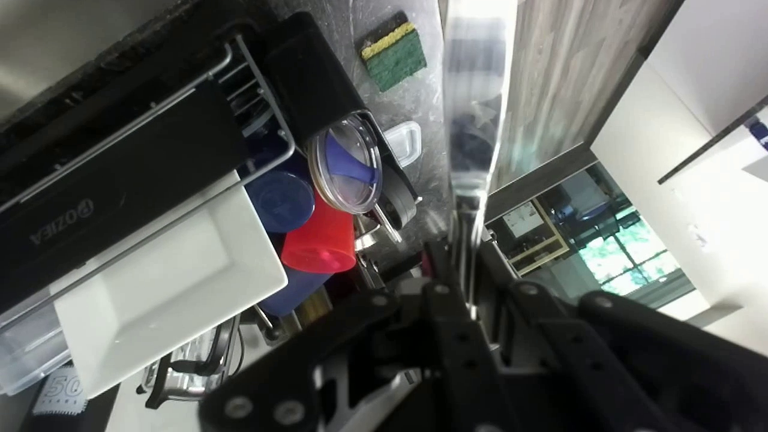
Q: How wide must the gripper open to fit around the black caddy at pixel column 312, row 71 in m? Answer in a sentence.
A: That'd be about 0.057 metres.
Q: What's the camera depth reading for the black caddy at pixel column 312, row 71 in m? Answer in a sentence.
A: I'd estimate 0.348 metres.
Q: As seen in the photo, which lies farther from the camera: the knife at pixel column 473, row 138 or the black dish rack at pixel column 167, row 156? Answer in a sentence.
A: My answer is the black dish rack.
